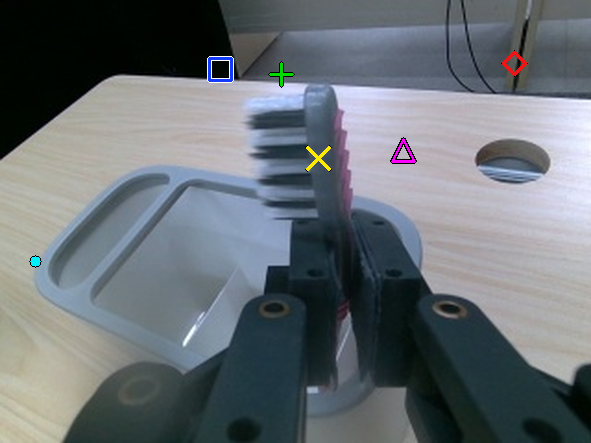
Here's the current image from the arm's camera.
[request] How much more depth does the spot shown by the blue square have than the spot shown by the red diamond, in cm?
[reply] Around 25 cm deeper.
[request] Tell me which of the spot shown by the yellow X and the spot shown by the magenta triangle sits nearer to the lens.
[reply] The spot shown by the yellow X, I think.
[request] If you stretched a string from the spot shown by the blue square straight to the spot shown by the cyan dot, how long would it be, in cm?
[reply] It's about 130 cm.
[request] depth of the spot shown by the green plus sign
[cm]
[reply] 176 cm, roughly.
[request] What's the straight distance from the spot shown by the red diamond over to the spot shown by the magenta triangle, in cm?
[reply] Looks like 120 cm.
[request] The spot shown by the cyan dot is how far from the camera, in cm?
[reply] It's roughly 35 cm from the lens.
